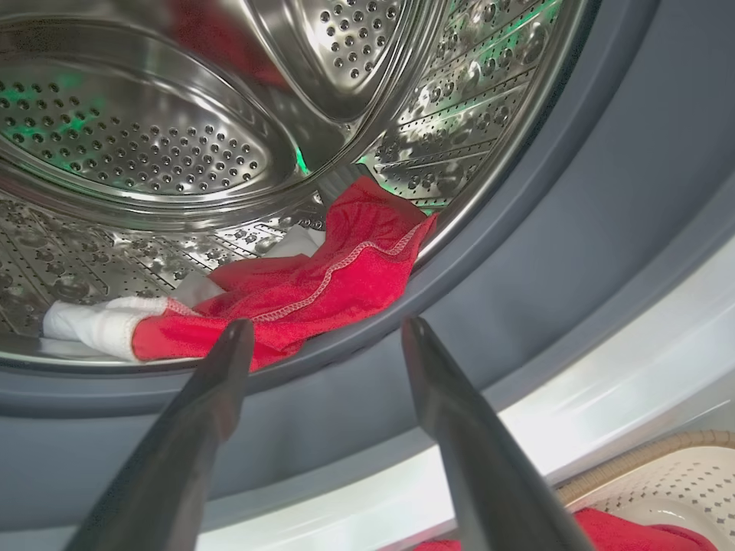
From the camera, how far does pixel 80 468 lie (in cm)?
16.4

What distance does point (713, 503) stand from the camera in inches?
11.14

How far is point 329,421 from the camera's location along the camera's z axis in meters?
0.197

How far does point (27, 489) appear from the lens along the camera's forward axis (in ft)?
0.480

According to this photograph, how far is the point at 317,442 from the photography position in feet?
0.635

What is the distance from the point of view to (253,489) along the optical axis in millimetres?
182
